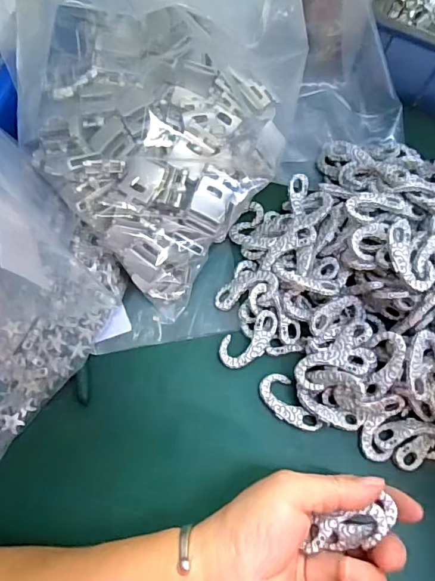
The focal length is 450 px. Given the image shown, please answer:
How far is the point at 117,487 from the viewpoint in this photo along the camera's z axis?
0.305 meters

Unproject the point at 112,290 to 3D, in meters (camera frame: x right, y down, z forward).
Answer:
(-0.074, 0.000, 0.317)

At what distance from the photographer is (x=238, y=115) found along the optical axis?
330 millimetres

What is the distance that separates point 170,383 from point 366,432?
0.471 feet

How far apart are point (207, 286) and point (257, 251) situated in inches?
1.89

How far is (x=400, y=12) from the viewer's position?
43.8cm

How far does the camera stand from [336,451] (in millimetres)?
316

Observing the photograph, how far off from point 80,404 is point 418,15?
472mm

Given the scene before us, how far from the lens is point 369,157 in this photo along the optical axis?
373mm

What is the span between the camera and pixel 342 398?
313mm

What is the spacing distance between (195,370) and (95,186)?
14.6 centimetres

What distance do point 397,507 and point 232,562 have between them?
10.0 centimetres

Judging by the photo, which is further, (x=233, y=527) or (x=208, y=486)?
(x=208, y=486)

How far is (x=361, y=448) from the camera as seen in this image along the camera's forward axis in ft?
1.034

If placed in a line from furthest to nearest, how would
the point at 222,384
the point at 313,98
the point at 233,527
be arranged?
the point at 313,98 > the point at 222,384 > the point at 233,527

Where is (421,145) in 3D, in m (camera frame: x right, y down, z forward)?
(0.202, -0.143, 0.445)

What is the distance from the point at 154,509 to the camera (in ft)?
0.991

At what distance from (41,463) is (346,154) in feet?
1.097

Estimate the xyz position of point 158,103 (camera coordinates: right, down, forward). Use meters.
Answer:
(-0.042, -0.131, 0.316)

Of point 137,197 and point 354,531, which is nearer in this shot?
point 354,531

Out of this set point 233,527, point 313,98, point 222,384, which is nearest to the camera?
point 233,527

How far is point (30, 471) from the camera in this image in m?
0.306

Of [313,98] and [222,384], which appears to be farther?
[313,98]
